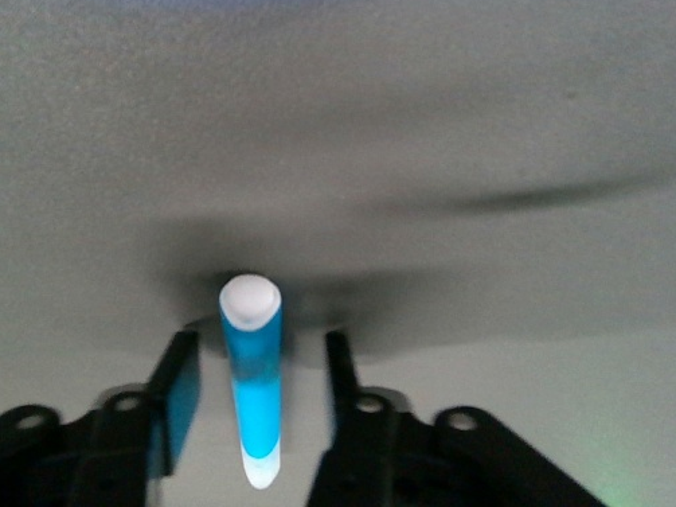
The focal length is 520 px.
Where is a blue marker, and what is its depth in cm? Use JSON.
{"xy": [249, 299], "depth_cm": 12.7}
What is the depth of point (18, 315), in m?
0.15
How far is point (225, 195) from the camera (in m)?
0.11
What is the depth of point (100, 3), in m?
0.08
